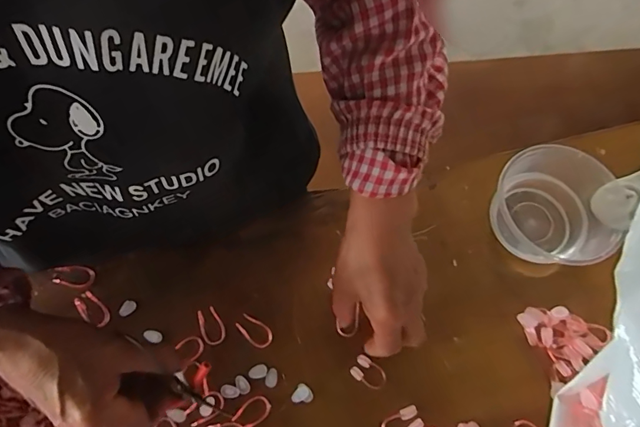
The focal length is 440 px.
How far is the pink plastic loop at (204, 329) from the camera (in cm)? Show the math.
Edges: (209, 307), (221, 342)
Real size ≈ 3.6 cm
Size in the image = √((221 - 209)² + (342 - 307)²) = 37 px
Distance from the camera = focal length · real size / size in the image = 440 · 3.6 / 37 = 42.8 cm
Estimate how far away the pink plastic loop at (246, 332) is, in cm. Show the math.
Edges: (237, 322), (267, 346)
Real size ≈ 3.7 cm
Size in the image = √((267 - 237)² + (346 - 322)²) = 38 px
Distance from the camera = focal length · real size / size in the image = 440 · 3.7 / 38 = 42.8 cm
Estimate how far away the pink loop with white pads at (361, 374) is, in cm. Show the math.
Edges: (353, 365), (385, 384)
Real size ≈ 3.4 cm
Size in the image = √((385 - 353)² + (384 - 365)²) = 37 px
Distance from the camera = focal length · real size / size in the image = 440 · 3.4 / 37 = 40.4 cm
